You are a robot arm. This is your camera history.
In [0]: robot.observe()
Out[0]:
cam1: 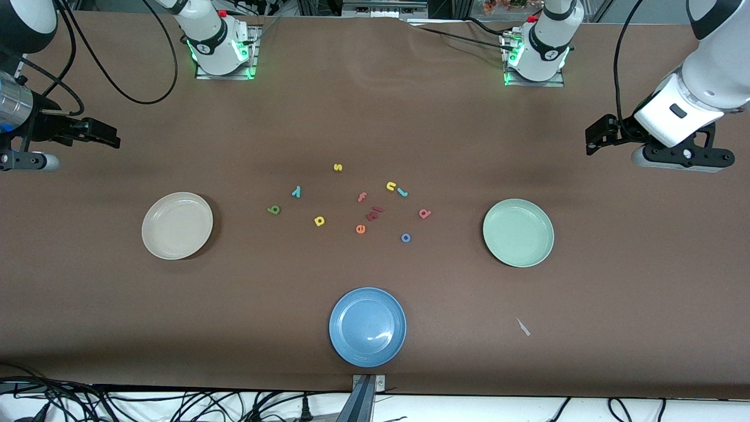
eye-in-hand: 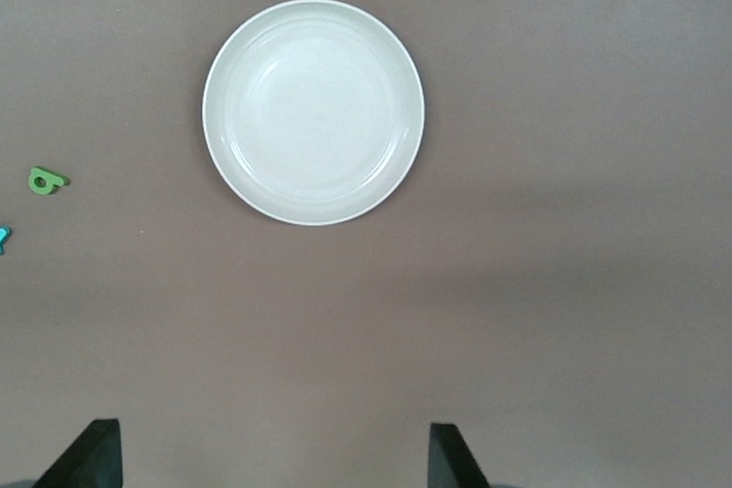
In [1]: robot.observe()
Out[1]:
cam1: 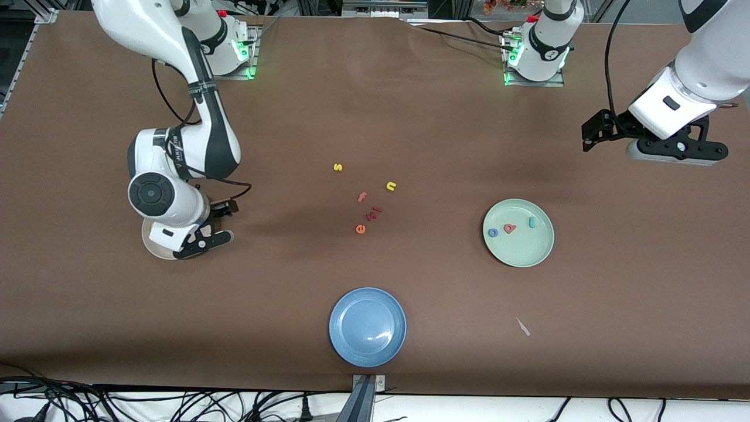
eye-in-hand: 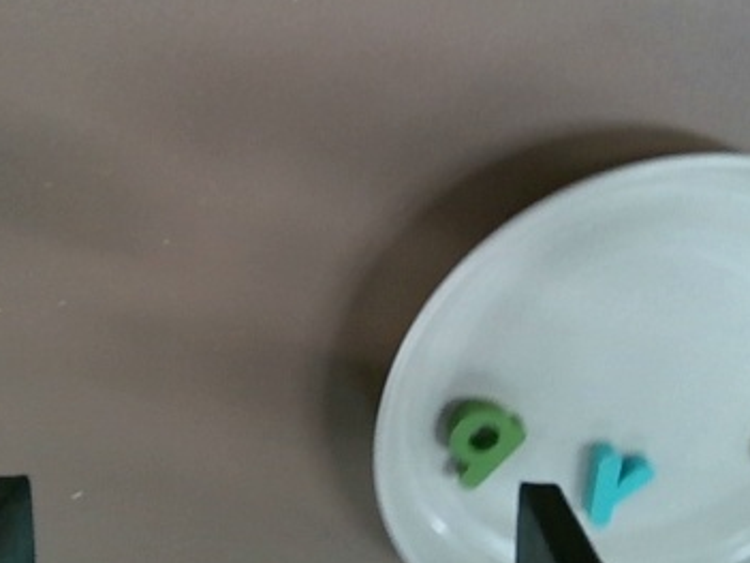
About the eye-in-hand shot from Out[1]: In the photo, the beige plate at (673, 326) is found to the right of the gripper.
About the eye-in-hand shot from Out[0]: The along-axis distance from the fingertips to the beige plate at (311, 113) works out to 34 centimetres.
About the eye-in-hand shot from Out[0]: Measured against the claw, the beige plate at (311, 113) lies right.
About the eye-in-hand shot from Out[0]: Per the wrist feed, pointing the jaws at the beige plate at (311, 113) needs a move up.
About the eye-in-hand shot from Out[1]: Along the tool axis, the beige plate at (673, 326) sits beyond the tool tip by 12 centimetres.
